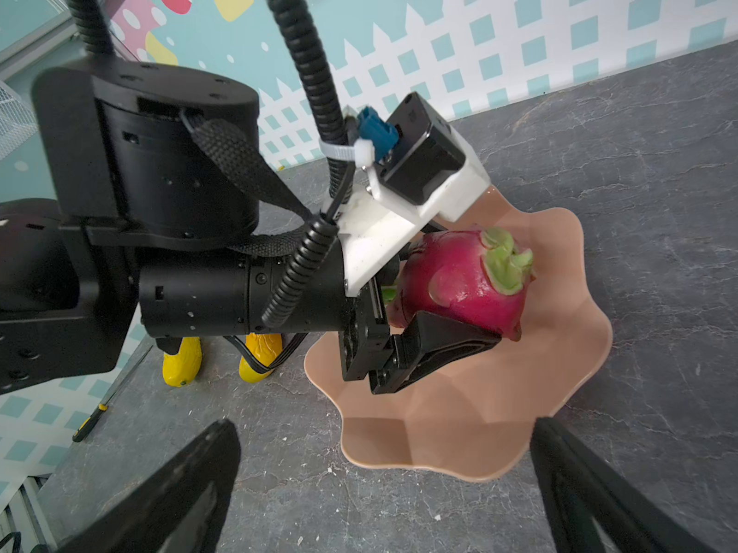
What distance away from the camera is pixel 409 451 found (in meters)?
0.224

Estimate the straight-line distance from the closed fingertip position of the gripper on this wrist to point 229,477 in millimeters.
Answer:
45

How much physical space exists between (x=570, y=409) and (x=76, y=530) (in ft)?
2.110

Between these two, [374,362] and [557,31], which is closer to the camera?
[374,362]

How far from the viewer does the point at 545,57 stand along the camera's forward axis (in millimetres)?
422

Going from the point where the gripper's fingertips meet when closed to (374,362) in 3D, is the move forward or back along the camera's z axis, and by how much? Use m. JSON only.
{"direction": "forward", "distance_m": 0.087}

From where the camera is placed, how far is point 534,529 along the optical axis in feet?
0.674

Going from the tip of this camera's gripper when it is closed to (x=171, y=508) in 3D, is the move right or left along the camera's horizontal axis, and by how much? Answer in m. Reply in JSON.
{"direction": "left", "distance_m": 0.047}

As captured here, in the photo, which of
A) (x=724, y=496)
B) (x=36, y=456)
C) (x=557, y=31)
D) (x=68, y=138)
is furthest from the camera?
(x=36, y=456)

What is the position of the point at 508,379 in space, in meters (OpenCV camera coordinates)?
(0.108, 0.074, 0.236)

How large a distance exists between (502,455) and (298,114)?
69.0cm

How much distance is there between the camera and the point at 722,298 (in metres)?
0.211

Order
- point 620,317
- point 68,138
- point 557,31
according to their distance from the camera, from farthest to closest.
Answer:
point 557,31 > point 620,317 > point 68,138

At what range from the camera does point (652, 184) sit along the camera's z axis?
10.96 inches

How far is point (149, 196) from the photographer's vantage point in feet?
0.402

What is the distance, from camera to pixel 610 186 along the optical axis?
0.300m

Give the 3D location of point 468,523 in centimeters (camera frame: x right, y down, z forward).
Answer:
(7.2, 16.6, 22.6)

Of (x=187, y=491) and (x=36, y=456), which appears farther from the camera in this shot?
(x=36, y=456)

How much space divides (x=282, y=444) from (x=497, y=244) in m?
0.301

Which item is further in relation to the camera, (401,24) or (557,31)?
(401,24)

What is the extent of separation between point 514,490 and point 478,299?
138mm

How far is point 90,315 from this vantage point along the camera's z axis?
0.142 metres

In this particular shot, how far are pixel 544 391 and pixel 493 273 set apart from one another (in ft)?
0.274

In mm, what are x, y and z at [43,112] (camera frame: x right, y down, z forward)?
(-105, -50, 104)

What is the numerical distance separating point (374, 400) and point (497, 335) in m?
0.128

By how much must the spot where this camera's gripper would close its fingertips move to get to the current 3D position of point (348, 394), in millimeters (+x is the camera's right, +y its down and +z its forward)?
(-22, 52, 187)

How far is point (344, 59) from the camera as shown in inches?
21.00
